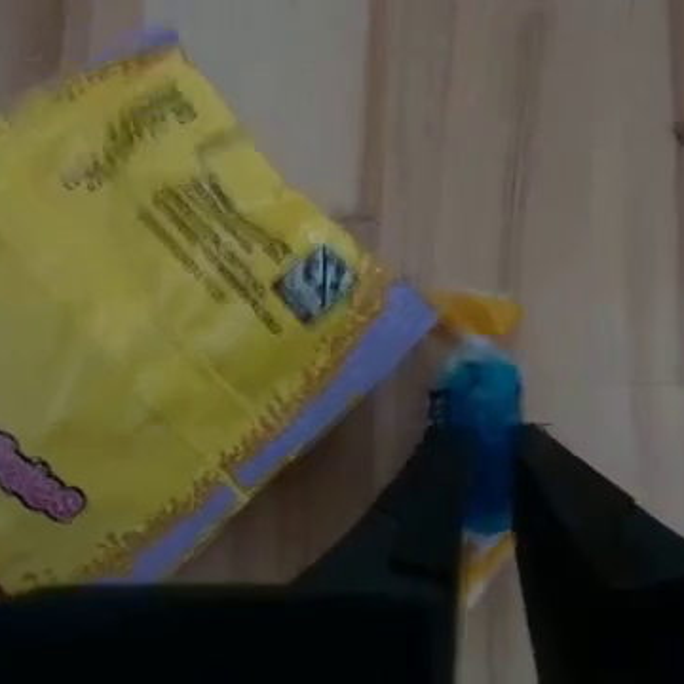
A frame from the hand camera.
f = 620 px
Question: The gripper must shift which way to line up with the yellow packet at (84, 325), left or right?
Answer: left

